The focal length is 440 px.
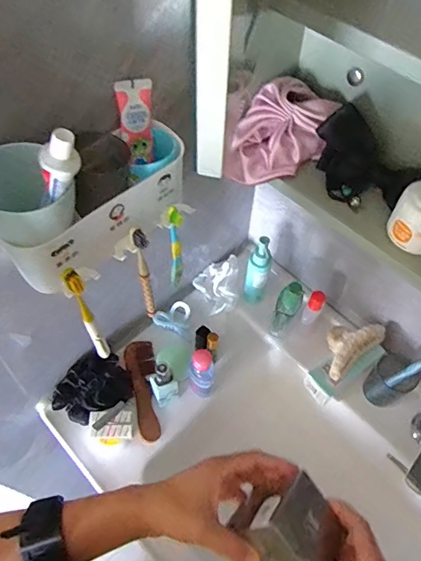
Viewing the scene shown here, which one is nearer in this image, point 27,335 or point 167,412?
point 27,335

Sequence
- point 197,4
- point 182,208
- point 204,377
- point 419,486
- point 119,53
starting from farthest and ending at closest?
point 204,377
point 419,486
point 182,208
point 119,53
point 197,4

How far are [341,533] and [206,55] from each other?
391mm

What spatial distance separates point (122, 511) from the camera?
37.4cm

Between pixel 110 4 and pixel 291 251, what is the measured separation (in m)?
0.513

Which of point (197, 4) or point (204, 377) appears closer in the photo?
point (197, 4)

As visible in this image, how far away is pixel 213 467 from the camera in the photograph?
399mm

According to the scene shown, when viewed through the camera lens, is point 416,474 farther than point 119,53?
Yes

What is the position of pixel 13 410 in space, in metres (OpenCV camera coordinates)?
(-0.297, 0.196, 0.661)

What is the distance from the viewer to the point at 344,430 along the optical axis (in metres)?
0.801

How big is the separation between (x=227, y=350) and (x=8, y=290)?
0.381m

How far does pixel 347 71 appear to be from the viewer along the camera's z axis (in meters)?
0.488

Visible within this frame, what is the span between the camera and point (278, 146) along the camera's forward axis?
1.623 feet

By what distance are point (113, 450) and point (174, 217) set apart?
1.273 feet

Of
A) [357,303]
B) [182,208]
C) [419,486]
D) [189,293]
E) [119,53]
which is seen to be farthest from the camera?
[189,293]

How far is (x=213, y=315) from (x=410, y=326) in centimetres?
31.8

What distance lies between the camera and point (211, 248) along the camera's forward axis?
32.63 inches

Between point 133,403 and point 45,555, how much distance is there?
32.9cm

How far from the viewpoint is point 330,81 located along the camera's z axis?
0.509 m

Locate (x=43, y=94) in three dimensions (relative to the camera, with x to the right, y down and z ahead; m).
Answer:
(-0.145, -0.162, 0.383)

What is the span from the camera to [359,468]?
0.790 meters

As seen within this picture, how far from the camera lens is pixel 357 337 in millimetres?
680

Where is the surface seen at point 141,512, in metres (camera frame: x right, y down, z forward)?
(-0.058, 0.196, 0.370)
